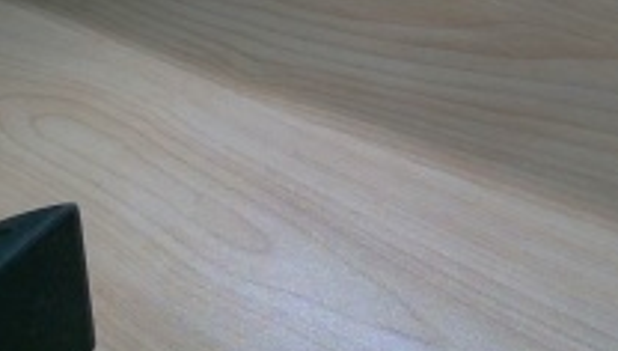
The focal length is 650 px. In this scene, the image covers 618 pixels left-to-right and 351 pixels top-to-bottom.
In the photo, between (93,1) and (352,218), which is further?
(93,1)

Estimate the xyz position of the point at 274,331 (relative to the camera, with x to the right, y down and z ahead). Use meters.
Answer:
(-0.006, 0.030, 0.126)

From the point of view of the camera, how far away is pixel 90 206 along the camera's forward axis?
156 mm

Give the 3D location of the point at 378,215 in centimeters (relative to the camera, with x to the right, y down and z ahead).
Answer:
(1.6, 0.9, 14.6)

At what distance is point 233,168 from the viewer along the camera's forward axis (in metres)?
0.16

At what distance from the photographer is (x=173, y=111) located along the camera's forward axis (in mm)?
181

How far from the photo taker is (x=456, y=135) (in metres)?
0.16

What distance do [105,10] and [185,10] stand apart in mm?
29

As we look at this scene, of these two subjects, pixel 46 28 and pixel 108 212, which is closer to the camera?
pixel 108 212

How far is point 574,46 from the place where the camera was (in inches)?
7.45

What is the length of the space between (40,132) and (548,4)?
0.16m

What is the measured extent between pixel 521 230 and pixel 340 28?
9.6 cm

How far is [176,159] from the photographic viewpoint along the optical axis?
0.17 meters

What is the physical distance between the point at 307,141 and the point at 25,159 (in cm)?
7.3

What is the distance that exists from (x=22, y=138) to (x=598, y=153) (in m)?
0.15

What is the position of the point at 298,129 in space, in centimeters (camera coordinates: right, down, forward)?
(-0.2, -1.2, 17.1)

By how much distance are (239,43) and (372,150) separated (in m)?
0.07

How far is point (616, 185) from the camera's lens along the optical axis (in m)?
0.15

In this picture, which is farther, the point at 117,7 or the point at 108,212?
the point at 117,7

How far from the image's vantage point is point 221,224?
14.8 cm

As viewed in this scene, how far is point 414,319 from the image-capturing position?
0.410ft
